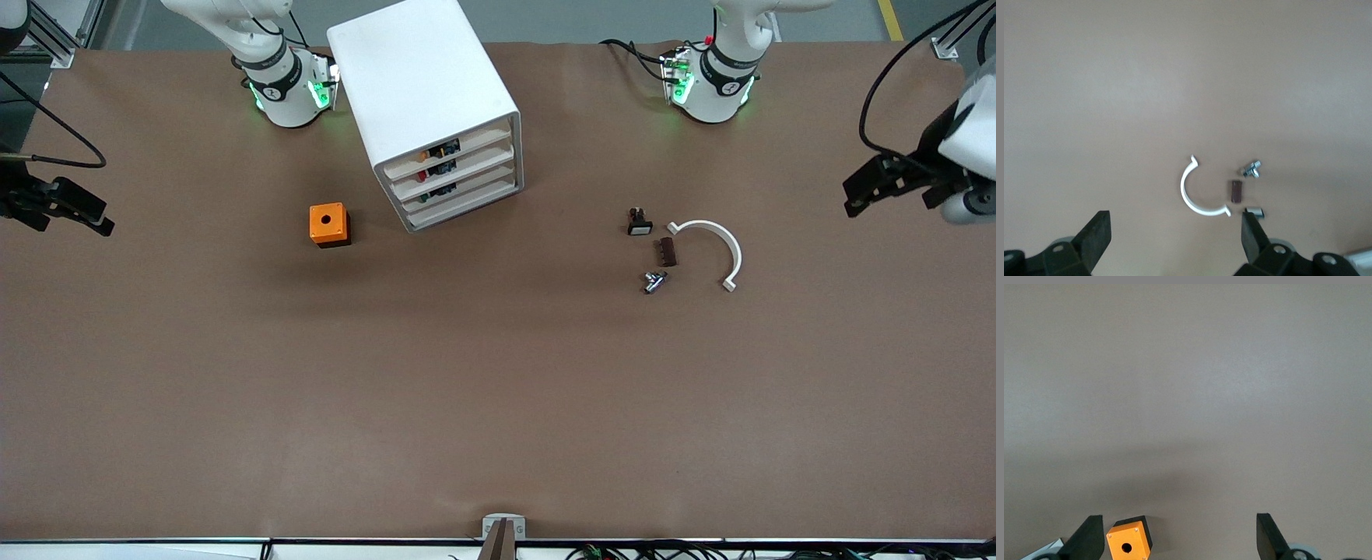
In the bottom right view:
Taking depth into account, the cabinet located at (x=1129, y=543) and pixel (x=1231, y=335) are 50.8 cm apart.
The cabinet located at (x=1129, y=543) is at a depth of 56.8 cm.
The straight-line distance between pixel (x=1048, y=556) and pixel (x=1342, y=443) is 61.4 cm.
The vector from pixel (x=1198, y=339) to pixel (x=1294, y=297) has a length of 22.6 cm.
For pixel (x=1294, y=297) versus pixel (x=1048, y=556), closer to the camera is pixel (x=1048, y=556).
